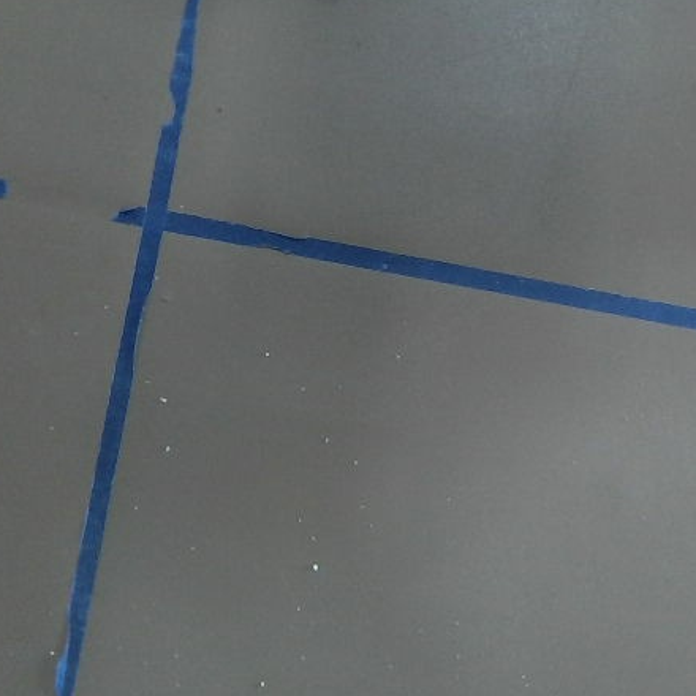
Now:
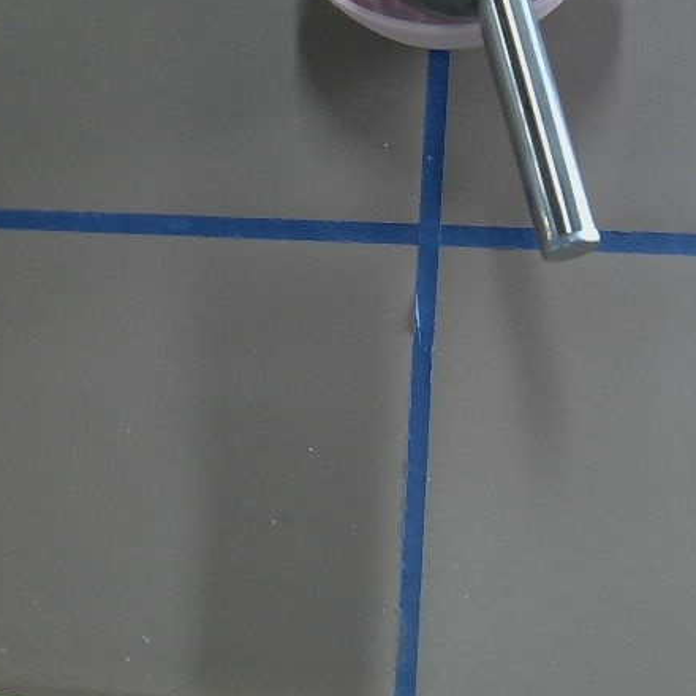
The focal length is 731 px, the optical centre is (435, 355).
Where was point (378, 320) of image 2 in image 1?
out of view
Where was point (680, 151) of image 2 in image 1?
out of view
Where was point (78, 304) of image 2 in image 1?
[609, 385]
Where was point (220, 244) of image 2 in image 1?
out of view
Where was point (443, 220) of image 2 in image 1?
out of view
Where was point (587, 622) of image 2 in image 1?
out of view
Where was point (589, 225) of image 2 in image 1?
out of view
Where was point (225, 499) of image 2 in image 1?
out of view
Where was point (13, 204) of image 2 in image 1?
[556, 277]
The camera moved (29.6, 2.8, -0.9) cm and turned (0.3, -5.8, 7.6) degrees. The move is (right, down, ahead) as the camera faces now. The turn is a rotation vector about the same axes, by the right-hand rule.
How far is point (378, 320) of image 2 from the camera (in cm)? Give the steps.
Match in image 1: out of view, so can't triangulate
Depth ≈ 34.5 cm
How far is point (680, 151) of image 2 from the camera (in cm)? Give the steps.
Match in image 1: out of view, so can't triangulate
Depth ≈ 33.3 cm
